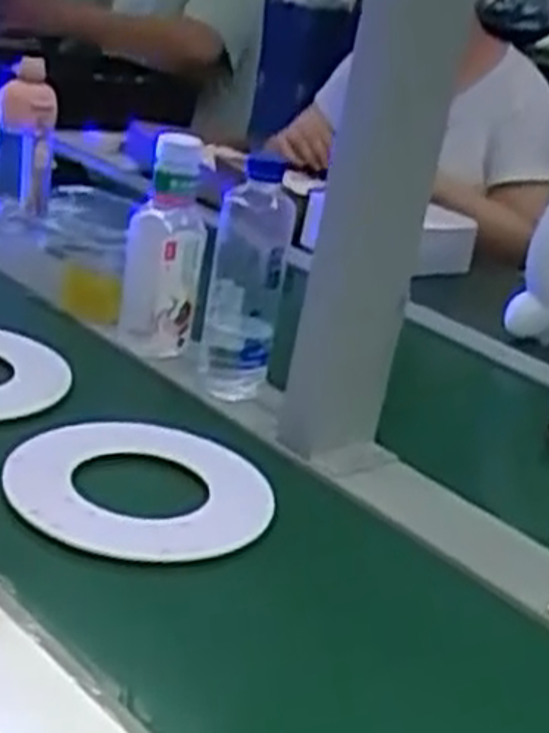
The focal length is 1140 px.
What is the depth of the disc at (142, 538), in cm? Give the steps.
Edges: (1, 483), (275, 500)
Actual span ≈ 20.7 cm
Apparent span = √((275 − 1)² + (500 − 483)²) = 275 px
Depth = focal length × actual span / apparent span = 1140 × 20.7 / 275 = 85.8 cm
